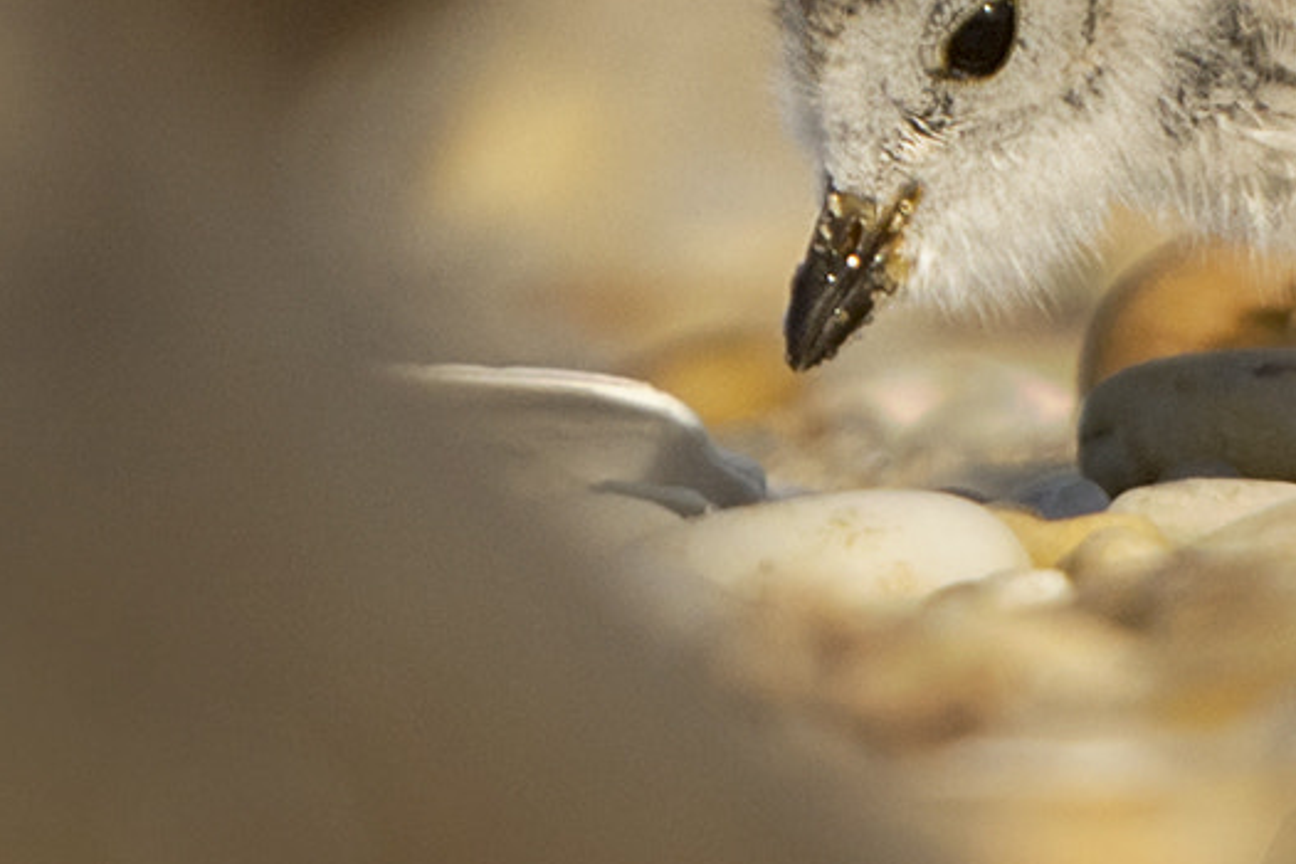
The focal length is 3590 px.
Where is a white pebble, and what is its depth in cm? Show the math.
Position in the image: (850, 546)
Edges: (672, 551), (1028, 551)
Apparent size = 1028 - 672 = 356 px
True size ≈ 1.3 cm
Depth = focal length * true size / apparent size = 3590 * 1.3 / 356 = 13.1 cm
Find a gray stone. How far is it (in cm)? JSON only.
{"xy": [1272, 418], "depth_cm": 14.5}
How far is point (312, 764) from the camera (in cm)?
7.8
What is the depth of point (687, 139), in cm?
20.4
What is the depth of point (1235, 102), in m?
0.139
